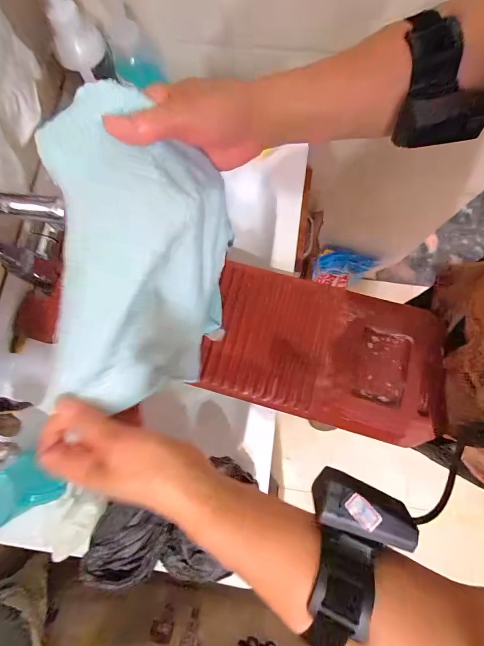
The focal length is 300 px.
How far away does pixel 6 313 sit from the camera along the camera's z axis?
0.49 m

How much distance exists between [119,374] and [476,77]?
0.37 metres

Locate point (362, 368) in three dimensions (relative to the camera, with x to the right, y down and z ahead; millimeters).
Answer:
(180, 68, 454)

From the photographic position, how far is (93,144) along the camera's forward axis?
22.4 cm

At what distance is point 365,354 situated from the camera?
0.46 meters

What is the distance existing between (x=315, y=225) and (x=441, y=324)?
42.4 centimetres

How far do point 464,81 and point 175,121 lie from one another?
231 millimetres

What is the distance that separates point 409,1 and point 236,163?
0.49 meters

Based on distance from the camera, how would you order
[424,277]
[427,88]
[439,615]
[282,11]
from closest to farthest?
[439,615], [427,88], [282,11], [424,277]

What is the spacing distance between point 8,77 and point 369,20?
1.813 feet

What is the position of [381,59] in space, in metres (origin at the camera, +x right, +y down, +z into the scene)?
(0.116, -0.218, 0.250)

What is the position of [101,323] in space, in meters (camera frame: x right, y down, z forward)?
(-0.114, 0.000, 0.245)

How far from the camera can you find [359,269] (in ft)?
3.88

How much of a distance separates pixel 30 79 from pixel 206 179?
0.28m

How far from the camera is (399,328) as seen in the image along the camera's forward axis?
0.46 m

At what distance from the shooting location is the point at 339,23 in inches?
19.97

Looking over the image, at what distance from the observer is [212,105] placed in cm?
23.0

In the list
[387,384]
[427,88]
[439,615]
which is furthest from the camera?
[387,384]

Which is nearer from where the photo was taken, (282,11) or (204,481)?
(204,481)

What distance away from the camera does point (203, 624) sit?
472 mm

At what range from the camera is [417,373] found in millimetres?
450

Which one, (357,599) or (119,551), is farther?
(119,551)

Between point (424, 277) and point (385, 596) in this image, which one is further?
point (424, 277)
